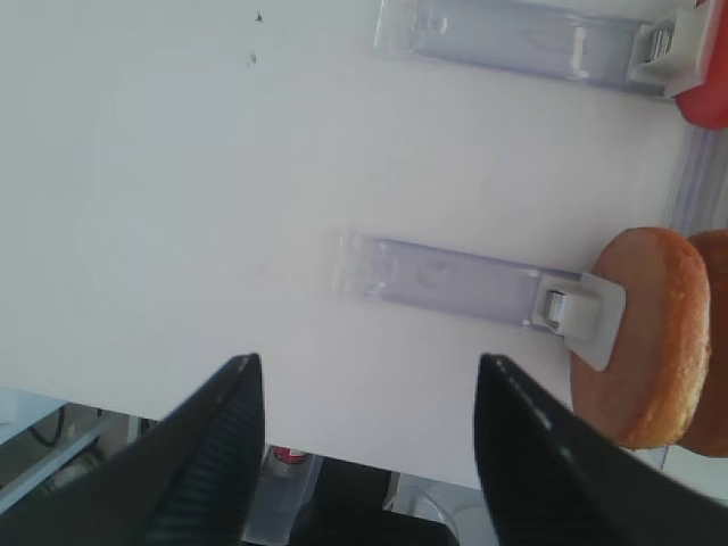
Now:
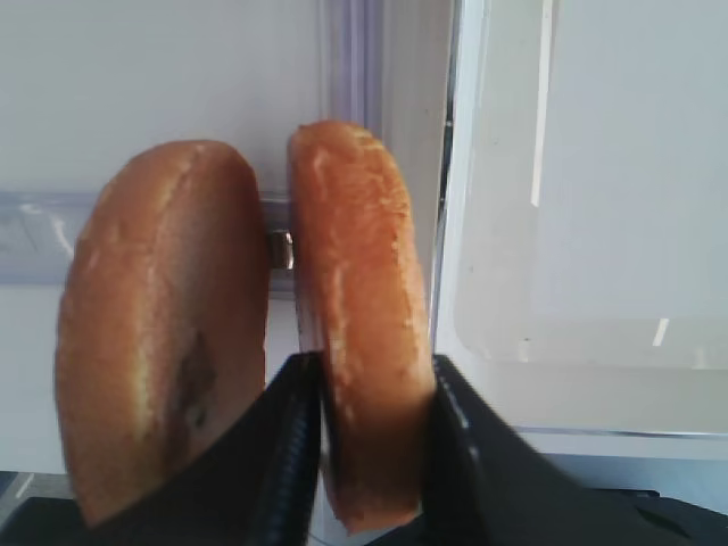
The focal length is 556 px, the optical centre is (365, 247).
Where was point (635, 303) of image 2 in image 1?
out of view
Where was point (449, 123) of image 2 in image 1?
out of view
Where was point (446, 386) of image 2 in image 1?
on the gripper
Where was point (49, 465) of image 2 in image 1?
[378, 459]
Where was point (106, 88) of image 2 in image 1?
[537, 200]
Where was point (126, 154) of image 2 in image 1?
[534, 238]
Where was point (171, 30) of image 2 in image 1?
[587, 176]
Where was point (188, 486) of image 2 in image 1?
on the gripper
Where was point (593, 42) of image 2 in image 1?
out of view
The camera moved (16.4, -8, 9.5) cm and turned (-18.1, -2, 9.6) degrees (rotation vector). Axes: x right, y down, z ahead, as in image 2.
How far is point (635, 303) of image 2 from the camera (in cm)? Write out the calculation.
Same point in image 1: out of view, so can't triangulate
Estimated depth ≈ 19.1 cm
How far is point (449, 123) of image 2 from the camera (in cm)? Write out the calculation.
Same point in image 1: out of view, so can't triangulate
Estimated depth ≈ 16.4 cm
